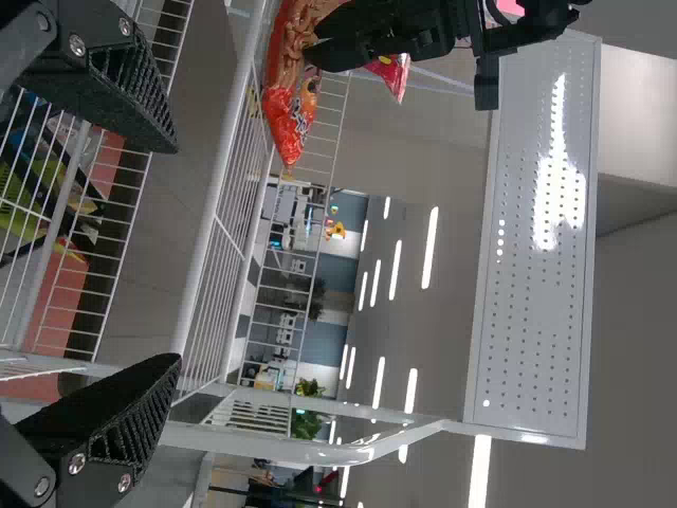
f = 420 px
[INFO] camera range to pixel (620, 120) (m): 1.88
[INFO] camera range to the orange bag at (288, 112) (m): 0.50
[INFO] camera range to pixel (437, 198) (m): 2.39
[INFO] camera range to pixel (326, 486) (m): 5.92
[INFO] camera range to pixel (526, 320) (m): 0.63
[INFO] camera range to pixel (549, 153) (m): 0.69
